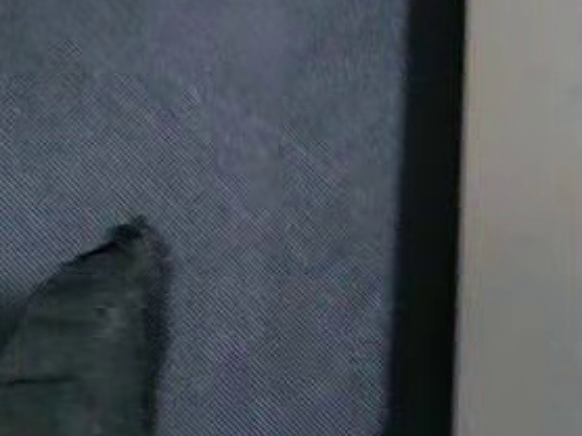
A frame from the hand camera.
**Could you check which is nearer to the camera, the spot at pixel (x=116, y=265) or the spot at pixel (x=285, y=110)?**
the spot at pixel (x=116, y=265)

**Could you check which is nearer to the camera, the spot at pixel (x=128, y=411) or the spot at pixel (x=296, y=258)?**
the spot at pixel (x=128, y=411)

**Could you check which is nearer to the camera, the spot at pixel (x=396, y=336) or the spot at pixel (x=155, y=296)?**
the spot at pixel (x=155, y=296)

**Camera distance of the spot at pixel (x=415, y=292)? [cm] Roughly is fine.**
12 centimeters

